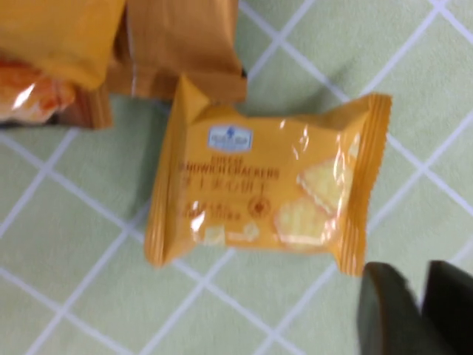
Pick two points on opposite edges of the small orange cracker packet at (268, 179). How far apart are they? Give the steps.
Actual span ≈ 8.4 cm
Edges: (157, 170), (372, 188)
Span in pixels = √((372 − 157)² + (188 − 170)²) = 216 px
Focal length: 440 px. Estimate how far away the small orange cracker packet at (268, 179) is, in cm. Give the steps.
Depth = focal length × actual span / span in pixels = 440 × 8.4 / 216 = 17.1 cm
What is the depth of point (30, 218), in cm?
19.0
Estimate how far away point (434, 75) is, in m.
0.18
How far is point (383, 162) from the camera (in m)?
0.19
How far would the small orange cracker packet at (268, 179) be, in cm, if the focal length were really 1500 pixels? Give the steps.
Depth = focal length × actual span / span in pixels = 1500 × 8.4 / 216 = 58.3 cm
